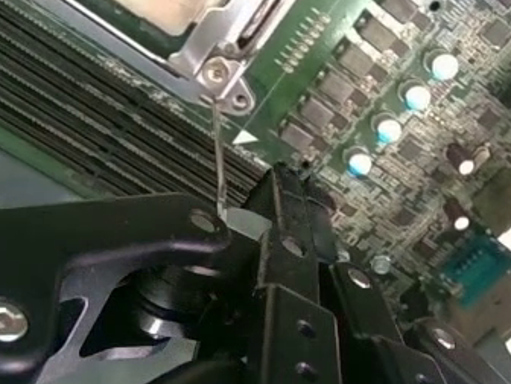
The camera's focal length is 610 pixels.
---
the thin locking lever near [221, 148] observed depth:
20.9cm.
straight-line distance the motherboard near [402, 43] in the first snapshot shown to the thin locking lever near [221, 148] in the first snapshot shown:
6.8cm.
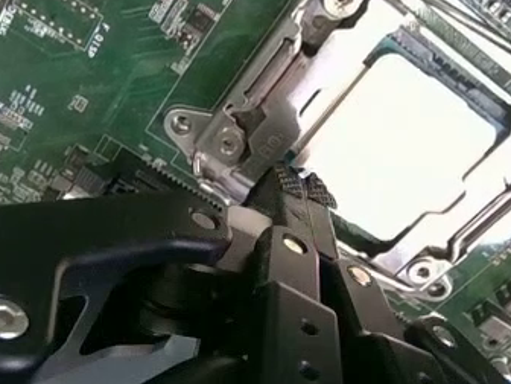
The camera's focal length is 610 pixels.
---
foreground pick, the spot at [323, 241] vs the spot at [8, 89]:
The spot at [323, 241].
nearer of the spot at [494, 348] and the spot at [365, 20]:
The spot at [365, 20].
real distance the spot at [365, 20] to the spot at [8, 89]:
9.4cm.
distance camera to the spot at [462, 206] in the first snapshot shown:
22.2cm.
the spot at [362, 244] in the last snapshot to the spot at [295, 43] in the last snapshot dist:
6.2cm.
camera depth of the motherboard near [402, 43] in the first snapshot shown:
19.4cm.
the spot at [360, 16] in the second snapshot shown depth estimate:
14.1cm.
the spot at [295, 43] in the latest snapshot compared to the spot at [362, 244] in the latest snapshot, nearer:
The spot at [295, 43] in the latest snapshot.
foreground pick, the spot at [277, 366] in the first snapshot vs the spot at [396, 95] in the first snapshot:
The spot at [277, 366] in the first snapshot.
